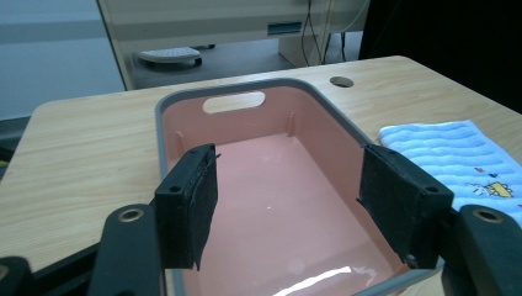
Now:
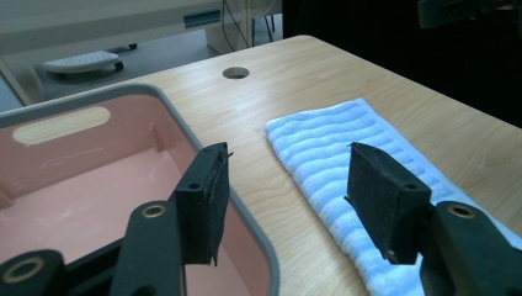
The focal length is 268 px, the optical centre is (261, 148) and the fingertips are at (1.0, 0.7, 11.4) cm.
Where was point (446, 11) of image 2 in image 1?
out of view
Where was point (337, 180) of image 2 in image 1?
[453, 185]
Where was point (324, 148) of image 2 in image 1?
[437, 157]
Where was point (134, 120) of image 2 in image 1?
[280, 107]
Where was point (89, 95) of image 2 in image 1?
[257, 82]
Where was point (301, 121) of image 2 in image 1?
[412, 131]
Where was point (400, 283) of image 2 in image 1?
out of view
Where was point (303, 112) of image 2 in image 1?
[414, 124]
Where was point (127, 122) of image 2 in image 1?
[274, 108]
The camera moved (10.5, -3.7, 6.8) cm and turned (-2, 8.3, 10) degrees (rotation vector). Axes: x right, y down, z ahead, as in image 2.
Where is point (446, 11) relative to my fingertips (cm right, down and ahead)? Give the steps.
Match in image 1: out of view, so can't triangulate
Estimated depth ≈ 22.0 cm
Right of the camera ≈ 15.4 cm
Down from the camera ≈ -11.3 cm
From the fingertips = (right, down, depth) - fingertips = (15.4, -11.3, 22.0) - (1.0, 0.7, 11.4) = (14.4, -12.0, 10.6) cm
Between the fingers? no
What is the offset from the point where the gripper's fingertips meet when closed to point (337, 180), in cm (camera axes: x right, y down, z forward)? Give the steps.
Match in image 1: (453, 185)
Lens distortion: small
Corrected for the turn = (453, 185) rotated by (2, -8.3, -10) degrees = (402, 145)
Shift in x = 402 - 337 = 65 px
Pixels from centre = 402 - 261 = 141 px
Depth = (focal length · move right - pixels from centre · move ahead) / shift = (268 · 10.5 - 141 · 6.8) / 65 = (2814 - 958.8) / 65 = 1855.2 / 65 = 28.5 cm
Right of the camera ≈ 8.2 cm
Down from the camera ≈ 3.5 cm
From the fingertips = (right, down, depth) - fingertips = (8.2, 3.5, 28.5) - (1.0, 0.7, 11.4) = (7.2, 2.8, 17.1) cm
Between the fingers? no
